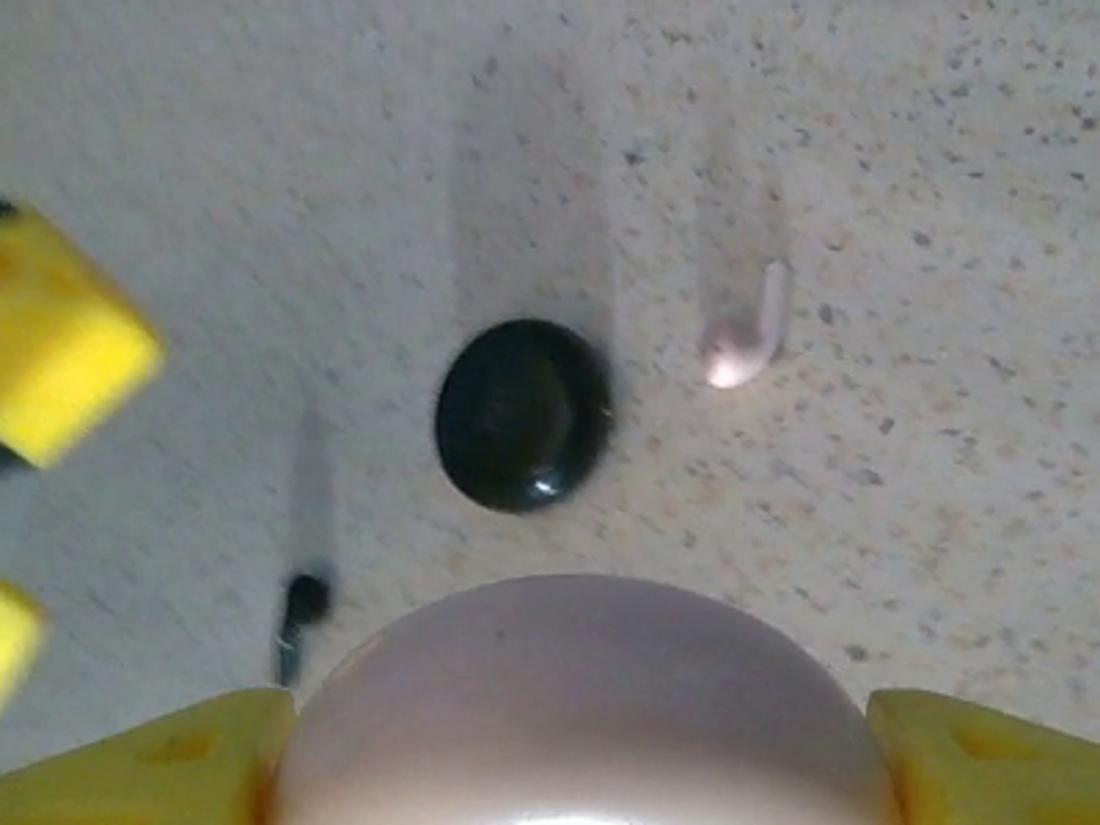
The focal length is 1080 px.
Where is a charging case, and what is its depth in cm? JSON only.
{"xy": [523, 416], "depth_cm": 26.1}
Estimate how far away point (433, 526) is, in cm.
29.4
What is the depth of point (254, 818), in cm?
7.7
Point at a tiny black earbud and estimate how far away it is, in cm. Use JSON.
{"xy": [301, 614], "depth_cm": 30.2}
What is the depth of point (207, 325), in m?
0.369
